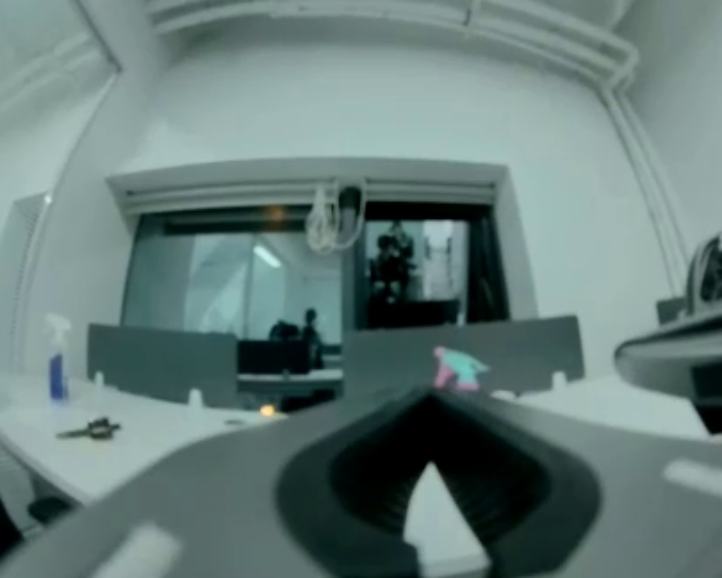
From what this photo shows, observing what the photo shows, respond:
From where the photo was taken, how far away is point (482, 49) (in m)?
1.311

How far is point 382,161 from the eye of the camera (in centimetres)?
114.0

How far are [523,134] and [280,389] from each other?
7.054 feet

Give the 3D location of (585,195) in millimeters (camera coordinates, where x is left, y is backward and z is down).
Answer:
(-1177, -1048, -486)

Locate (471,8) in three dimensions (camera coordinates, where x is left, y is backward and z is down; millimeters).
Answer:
(-543, -973, -1635)

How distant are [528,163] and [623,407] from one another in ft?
3.890

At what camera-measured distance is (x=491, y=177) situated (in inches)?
46.50

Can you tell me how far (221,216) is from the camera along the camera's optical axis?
1631 millimetres

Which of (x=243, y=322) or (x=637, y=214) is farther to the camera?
(x=243, y=322)

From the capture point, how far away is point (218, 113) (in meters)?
1.231

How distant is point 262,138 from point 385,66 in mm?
838

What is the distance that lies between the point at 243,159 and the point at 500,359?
52.20 inches

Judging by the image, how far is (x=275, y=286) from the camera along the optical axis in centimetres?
178.6

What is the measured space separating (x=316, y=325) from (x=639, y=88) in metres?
2.993

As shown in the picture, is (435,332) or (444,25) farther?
(444,25)

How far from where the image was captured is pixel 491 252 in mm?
1279

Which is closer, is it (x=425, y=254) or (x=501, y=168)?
(x=501, y=168)

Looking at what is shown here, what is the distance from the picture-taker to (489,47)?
50.62 inches

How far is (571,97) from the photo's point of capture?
3.995 feet

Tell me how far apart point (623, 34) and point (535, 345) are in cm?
268.9

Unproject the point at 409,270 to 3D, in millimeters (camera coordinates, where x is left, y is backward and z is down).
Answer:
(-294, -1643, -114)
